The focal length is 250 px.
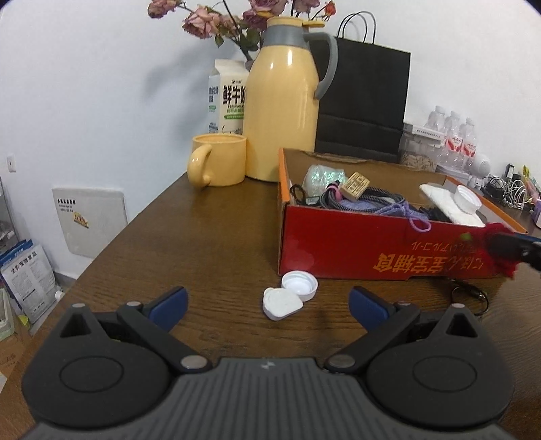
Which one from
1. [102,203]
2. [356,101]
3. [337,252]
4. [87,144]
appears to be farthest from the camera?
[102,203]

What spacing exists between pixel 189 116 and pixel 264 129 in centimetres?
35.7

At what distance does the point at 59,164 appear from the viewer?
0.737 m

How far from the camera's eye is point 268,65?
14.45 inches

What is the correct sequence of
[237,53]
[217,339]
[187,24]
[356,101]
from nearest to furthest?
[217,339]
[187,24]
[356,101]
[237,53]

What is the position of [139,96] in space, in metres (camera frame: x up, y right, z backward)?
(0.393, -0.393, -0.625)

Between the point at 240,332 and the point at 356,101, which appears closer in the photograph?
the point at 240,332

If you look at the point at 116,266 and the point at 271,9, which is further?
the point at 271,9

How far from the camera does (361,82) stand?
48.2 cm

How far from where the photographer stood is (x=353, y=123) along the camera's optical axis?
20.74 inches

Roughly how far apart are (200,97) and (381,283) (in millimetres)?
651

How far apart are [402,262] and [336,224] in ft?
0.272

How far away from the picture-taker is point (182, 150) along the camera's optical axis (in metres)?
0.701

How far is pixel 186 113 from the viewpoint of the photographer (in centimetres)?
64.7

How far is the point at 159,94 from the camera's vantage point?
622 millimetres

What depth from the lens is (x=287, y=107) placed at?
391 mm

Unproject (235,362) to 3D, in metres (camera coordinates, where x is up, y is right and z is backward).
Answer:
(-0.035, -0.009, -0.058)

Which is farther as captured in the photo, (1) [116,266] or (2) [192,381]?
(1) [116,266]

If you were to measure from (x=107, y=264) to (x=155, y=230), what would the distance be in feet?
0.255

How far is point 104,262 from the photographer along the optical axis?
0.219 metres

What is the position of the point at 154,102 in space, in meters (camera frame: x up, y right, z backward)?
(0.368, -0.342, -0.633)

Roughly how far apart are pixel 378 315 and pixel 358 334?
0.083 meters

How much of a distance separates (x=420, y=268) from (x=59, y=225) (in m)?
1.297
